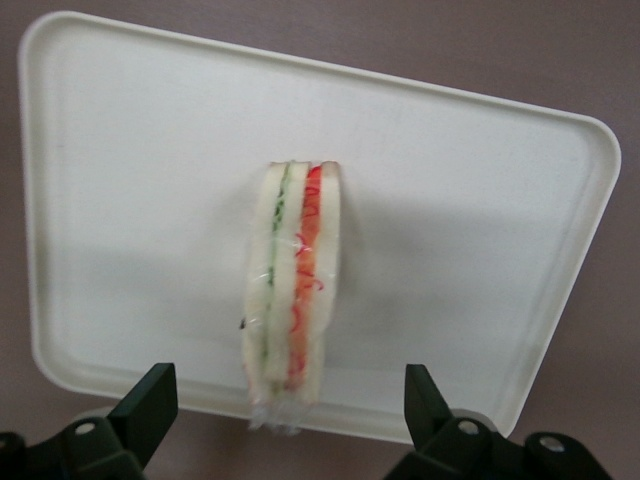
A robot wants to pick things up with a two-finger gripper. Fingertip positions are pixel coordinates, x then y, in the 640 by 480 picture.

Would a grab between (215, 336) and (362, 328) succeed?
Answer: Yes

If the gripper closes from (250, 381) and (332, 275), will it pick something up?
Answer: No

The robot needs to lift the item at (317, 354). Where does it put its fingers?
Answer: [[228, 323], [345, 326]]

